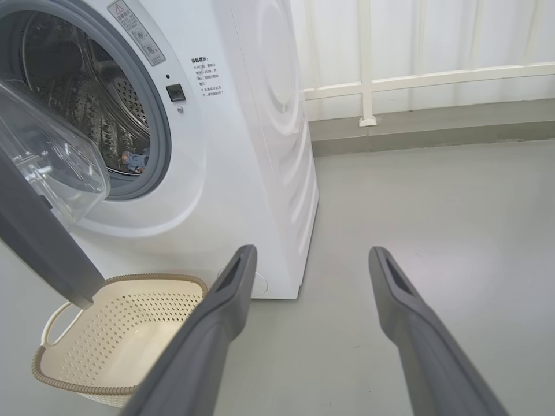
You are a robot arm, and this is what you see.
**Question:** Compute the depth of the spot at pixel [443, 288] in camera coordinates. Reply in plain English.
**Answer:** From the viewpoint of this photo, the spot at pixel [443, 288] is 53.0 centimeters away.

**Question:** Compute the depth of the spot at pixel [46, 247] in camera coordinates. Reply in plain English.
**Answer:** From the viewpoint of this photo, the spot at pixel [46, 247] is 26.0 centimeters away.

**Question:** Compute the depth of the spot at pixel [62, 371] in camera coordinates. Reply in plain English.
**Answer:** From the viewpoint of this photo, the spot at pixel [62, 371] is 51.6 centimeters away.

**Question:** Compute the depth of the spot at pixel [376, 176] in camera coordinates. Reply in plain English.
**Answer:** From the viewpoint of this photo, the spot at pixel [376, 176] is 93.4 centimeters away.

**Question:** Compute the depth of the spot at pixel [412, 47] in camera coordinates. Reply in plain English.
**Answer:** From the viewpoint of this photo, the spot at pixel [412, 47] is 96.6 centimeters away.

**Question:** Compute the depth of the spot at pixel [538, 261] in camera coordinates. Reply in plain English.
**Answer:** From the viewpoint of this photo, the spot at pixel [538, 261] is 51.9 centimeters away.

